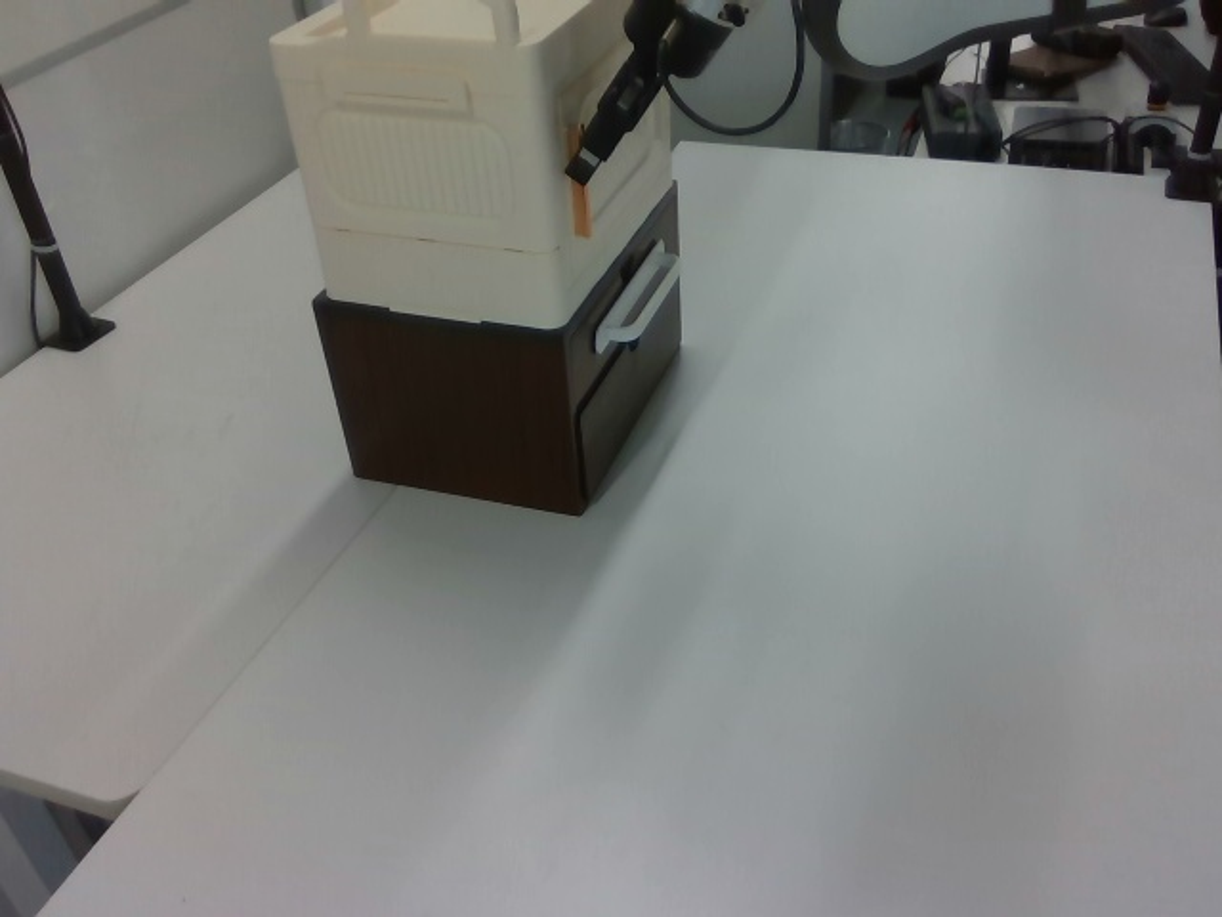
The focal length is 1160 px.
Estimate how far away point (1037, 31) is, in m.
0.751
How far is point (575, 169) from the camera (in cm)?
95.7
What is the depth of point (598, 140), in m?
0.918
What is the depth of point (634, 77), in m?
0.891
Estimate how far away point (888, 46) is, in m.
0.747
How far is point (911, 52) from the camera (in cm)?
75.2
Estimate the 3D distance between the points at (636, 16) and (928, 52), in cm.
23.0
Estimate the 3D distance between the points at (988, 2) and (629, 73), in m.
0.272
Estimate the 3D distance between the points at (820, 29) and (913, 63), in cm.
6.6
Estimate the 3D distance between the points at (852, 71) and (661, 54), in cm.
16.0
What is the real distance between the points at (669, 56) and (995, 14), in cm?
24.2
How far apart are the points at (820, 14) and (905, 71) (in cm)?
7.1
